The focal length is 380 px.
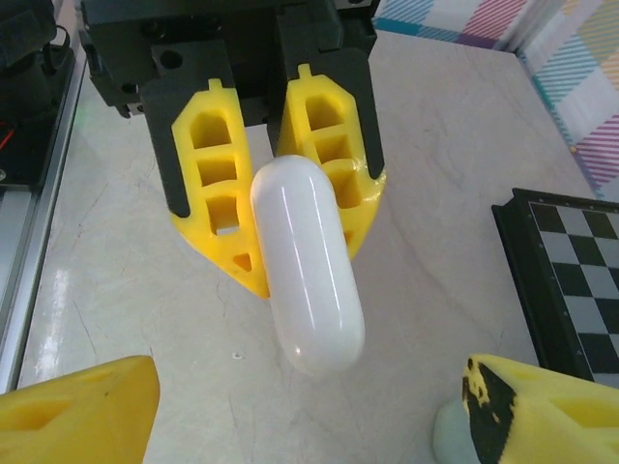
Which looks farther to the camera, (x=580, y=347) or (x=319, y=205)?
(x=580, y=347)

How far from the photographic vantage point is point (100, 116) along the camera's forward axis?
415 mm

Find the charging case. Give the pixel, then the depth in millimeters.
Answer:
(308, 275), 91 millimeters

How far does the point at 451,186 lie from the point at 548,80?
1.271 ft

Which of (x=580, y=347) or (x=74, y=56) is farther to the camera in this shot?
(x=74, y=56)

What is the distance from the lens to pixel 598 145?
1.974ft

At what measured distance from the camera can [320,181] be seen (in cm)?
9.9

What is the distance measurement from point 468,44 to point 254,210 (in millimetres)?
830

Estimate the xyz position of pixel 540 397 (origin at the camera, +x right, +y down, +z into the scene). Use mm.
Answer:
(43, 30, 68)

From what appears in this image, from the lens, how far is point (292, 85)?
0.360 ft

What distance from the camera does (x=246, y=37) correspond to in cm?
11.7

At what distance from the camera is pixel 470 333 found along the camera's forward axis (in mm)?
400

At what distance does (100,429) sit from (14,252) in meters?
0.33

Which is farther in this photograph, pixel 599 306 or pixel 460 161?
pixel 460 161

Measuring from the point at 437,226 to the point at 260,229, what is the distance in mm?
398

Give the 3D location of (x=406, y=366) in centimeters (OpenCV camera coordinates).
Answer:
(9.8, 12.9, 36.5)

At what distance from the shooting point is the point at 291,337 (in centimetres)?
9.3

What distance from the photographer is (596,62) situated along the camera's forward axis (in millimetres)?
610
